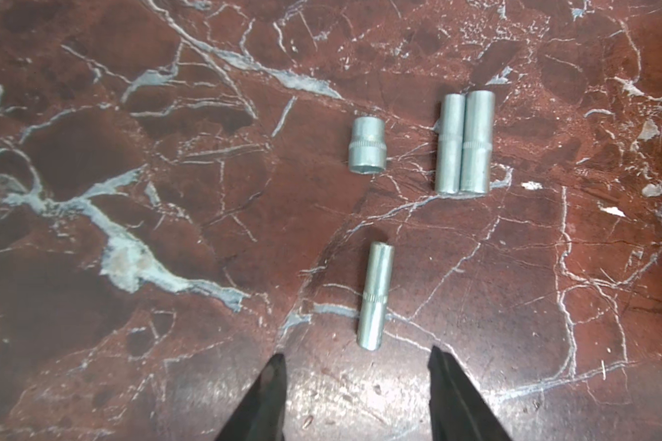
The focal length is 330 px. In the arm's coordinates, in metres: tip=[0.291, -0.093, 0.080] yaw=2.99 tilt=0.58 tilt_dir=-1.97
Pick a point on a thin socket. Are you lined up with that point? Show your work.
Thin socket: at (374, 297)
Going straight down, the gripper lands at: (337, 303)
Offset right in the picture: about 0.016 m
Offset up in the picture: about 0.004 m
Picture right, in the arm's axes = (cos(yaw), sin(yaw)) = (cos(2.99), sin(2.99)) = (-0.989, 0.151)
Picture up, in the arm's axes = (-sin(yaw), cos(yaw)) = (-0.151, -0.989)
Move = offset right * picture right + offset up * picture up = 0.016 * (-0.989, 0.151) + 0.004 * (-0.151, -0.989) = (-0.016, -0.002) m
Goal = tip + move = (0.291, -0.093) + (-0.016, -0.002) = (0.275, -0.095) m
Distance to move = sqrt((-0.016)^2 + (-0.002)^2) = 0.016 m
Lined up (within 0.02 m)? 0.016 < 0.02, so yes
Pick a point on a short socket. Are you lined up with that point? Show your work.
Short socket: at (366, 145)
Going straight down, the gripper lands at: (337, 303)
Offset right in the picture: about 0.012 m
Offset up in the picture: about 0.070 m
Picture right, in the arm's axes = (cos(yaw), sin(yaw)) = (cos(2.99), sin(2.99)) = (-0.989, 0.151)
Picture up, in the arm's axes = (-sin(yaw), cos(yaw)) = (-0.151, -0.989)
Move = offset right * picture right + offset up * picture up = 0.012 * (-0.989, 0.151) + 0.070 * (-0.151, -0.989) = (-0.022, -0.067) m
Goal = tip + move = (0.291, -0.093) + (-0.022, -0.067) = (0.269, -0.160) m
Distance to move = sqrt((-0.022)^2 + (-0.067)^2) = 0.071 m
Lined up (within 0.02 m)? 0.071 >= 0.02, so no
